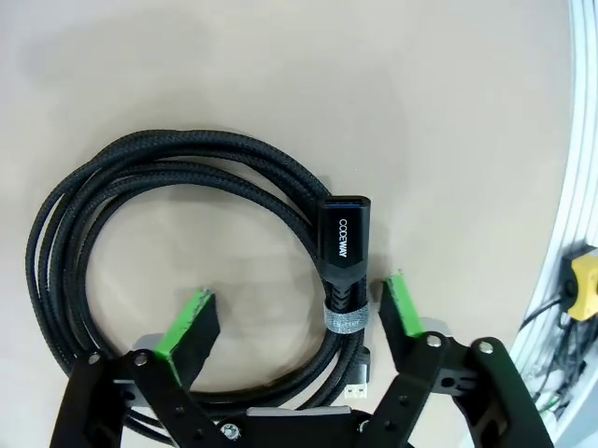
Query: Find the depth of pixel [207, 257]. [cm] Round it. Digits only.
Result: 13
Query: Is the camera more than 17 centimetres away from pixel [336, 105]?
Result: no
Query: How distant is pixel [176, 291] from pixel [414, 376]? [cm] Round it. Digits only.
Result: 10
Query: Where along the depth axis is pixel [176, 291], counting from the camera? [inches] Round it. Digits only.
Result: 5
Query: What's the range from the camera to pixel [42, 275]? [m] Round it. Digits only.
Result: 0.12
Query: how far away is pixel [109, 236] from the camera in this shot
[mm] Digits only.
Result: 126
